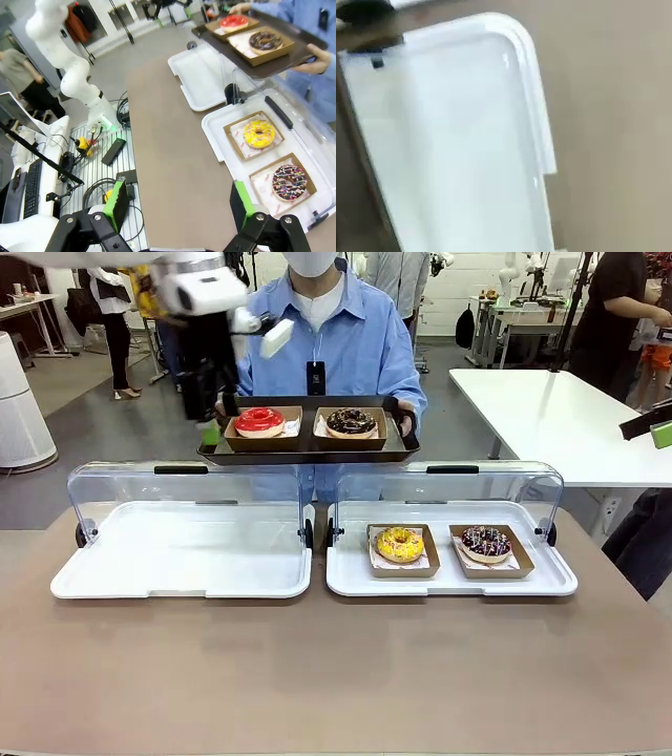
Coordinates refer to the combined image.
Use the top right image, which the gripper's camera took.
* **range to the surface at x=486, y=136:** 16.8 in
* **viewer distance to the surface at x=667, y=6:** 16.3 in
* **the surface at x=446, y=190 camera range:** 17.3 in
